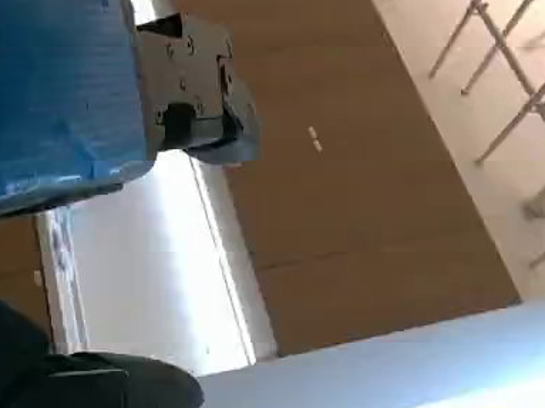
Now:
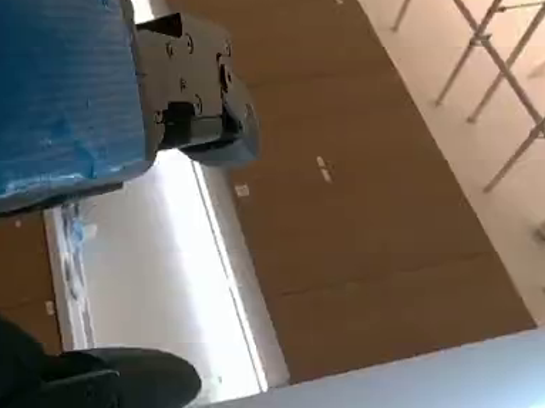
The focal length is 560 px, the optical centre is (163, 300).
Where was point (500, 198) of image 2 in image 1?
[491, 171]
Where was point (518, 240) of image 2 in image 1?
[507, 215]
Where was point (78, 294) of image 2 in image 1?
[66, 264]
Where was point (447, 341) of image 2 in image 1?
[434, 315]
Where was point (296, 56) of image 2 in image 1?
[290, 22]
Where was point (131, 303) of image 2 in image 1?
[120, 274]
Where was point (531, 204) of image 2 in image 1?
[521, 178]
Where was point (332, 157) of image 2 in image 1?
[324, 127]
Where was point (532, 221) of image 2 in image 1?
[522, 195]
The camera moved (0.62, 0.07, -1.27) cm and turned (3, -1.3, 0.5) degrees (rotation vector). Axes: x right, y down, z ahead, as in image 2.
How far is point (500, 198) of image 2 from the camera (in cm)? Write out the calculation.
Match in image 1: (491, 171)
Lens distortion: small
With the camera's turn undone = (491, 171) rotated by (-3, 1.3, -0.5) degrees = (504, 197)
Shift in x = 504 - 500 = 4 px, too small to triangulate
Depth ≈ 228.2 cm
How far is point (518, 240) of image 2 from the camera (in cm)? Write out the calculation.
Match in image 1: (507, 215)
Lens distortion: small
With the camera's turn undone = (507, 215) rotated by (-3, 1.3, -0.5) degrees = (522, 241)
Shift in x = 522 - 518 = 4 px, too small to triangulate
Depth ≈ 219.5 cm
